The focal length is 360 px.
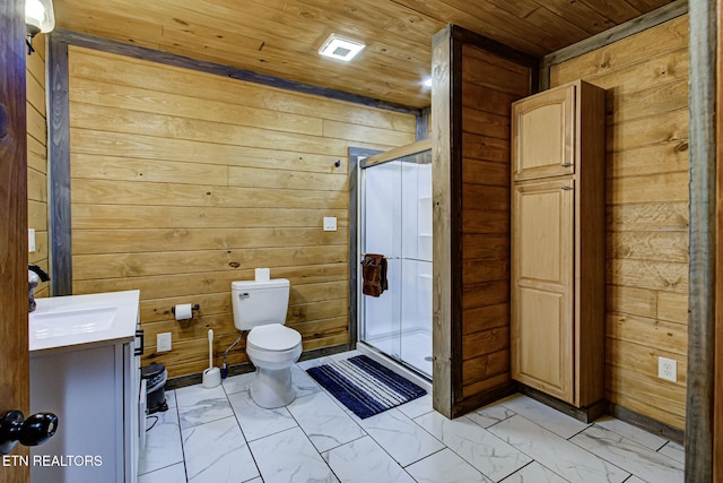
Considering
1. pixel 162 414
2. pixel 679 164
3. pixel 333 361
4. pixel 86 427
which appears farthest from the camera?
pixel 333 361

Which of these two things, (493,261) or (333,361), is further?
(333,361)

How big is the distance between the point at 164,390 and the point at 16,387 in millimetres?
2064

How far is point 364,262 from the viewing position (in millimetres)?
3176

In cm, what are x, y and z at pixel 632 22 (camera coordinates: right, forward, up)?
(158, 208, 128)

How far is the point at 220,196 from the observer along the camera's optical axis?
2.70m

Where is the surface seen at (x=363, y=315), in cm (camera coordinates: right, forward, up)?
(2, 334, -69)

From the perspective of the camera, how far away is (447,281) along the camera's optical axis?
218 centimetres

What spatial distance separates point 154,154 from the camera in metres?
2.47

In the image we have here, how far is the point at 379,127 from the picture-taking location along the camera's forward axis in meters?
3.38

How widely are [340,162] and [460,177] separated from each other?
133 cm

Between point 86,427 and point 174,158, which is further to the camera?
point 174,158

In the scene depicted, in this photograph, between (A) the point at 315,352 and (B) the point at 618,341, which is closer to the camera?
(B) the point at 618,341

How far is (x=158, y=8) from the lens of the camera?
6.54ft

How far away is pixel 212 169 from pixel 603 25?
273cm

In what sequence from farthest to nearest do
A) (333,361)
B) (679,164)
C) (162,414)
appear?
(333,361), (162,414), (679,164)

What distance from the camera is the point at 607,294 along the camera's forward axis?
2.20 m

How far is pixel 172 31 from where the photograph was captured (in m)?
2.22

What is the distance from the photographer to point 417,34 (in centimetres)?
224

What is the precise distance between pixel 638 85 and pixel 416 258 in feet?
6.22

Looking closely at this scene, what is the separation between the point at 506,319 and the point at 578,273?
59 centimetres

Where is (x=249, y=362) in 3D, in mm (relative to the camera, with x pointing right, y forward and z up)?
(-906, 2871, -974)

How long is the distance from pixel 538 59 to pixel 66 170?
3.24m
